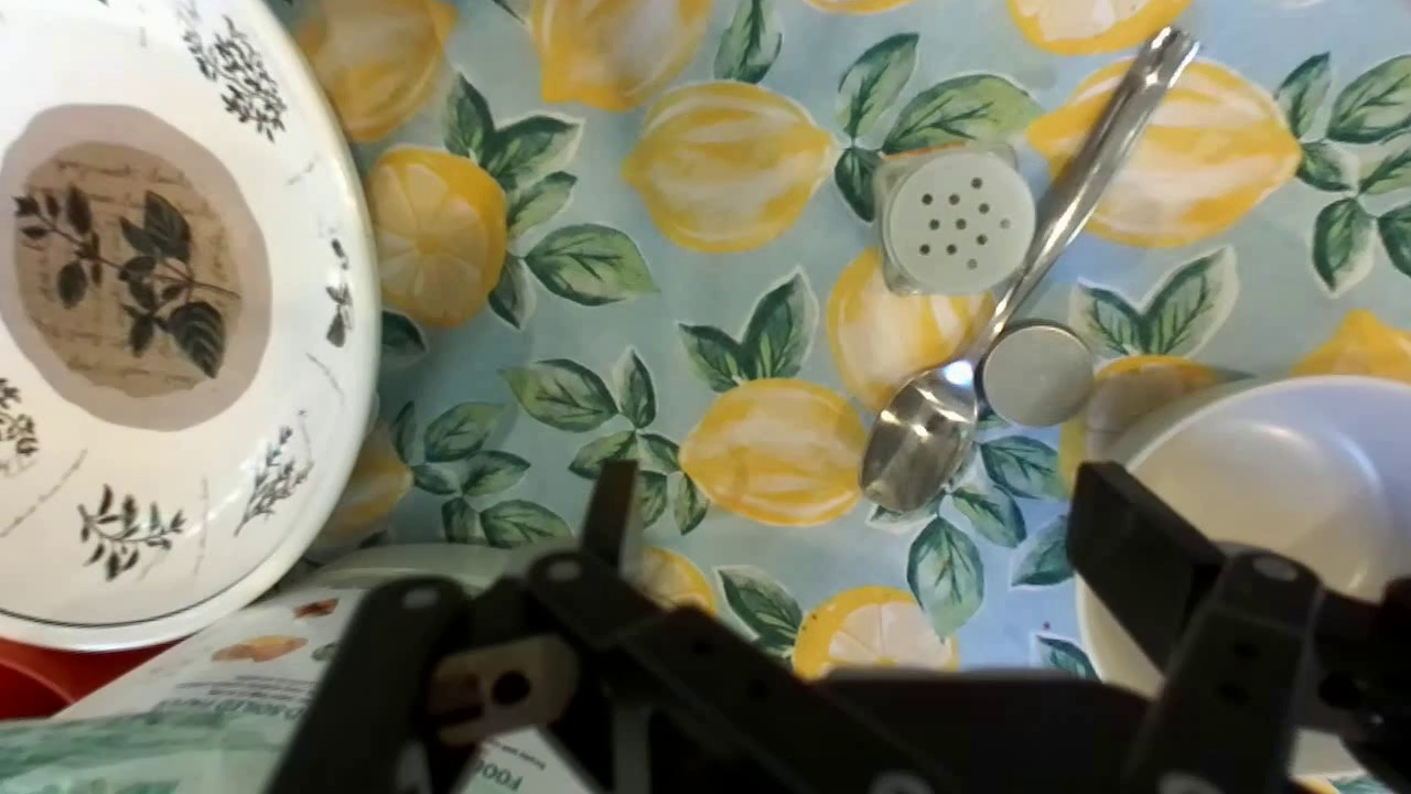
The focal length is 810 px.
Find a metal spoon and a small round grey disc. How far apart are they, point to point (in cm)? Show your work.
Metal spoon: at (1086, 183), depth ≈ 30.6 cm
Small round grey disc: at (1038, 374), depth ≈ 32.3 cm
Offset across the image ≈ 7.3 cm
Depth offset = 32.3 - 30.6 = 1.7 cm
Distance = sqrt(offset across the image^2 + depth offset^2) = sqrt(7.3^2 + 1.7^2) = 7.5 cm
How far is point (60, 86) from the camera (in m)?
0.358
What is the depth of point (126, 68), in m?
0.349
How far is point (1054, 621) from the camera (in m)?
0.355
